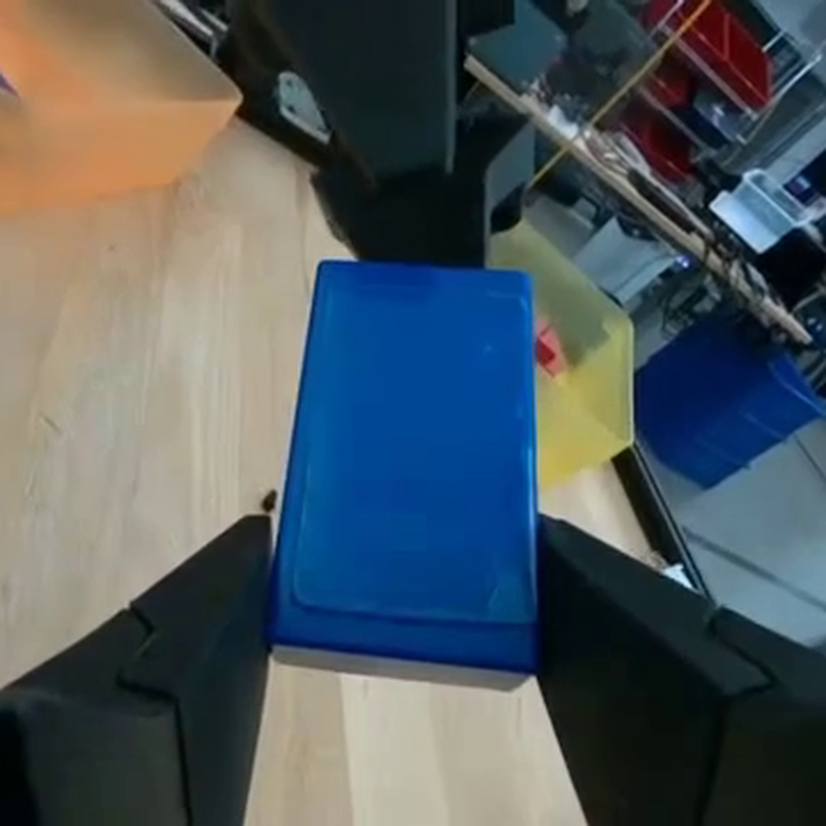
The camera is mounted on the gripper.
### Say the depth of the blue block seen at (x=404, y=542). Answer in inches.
3.8 inches

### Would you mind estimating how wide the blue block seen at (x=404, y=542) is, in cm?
3.3 centimetres

